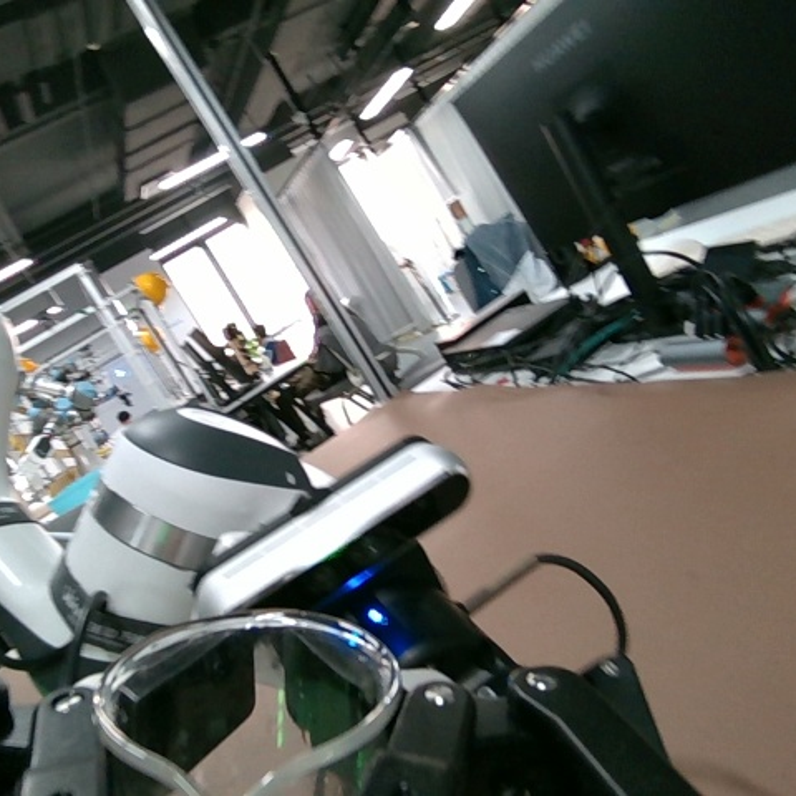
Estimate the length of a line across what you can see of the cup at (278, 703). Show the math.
True size ≈ 5.0 cm
Edges: (93, 703), (398, 703)
Size in pixels = 398 − 93 = 305 px
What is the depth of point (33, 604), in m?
0.36
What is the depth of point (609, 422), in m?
0.70
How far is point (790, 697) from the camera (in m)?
0.31
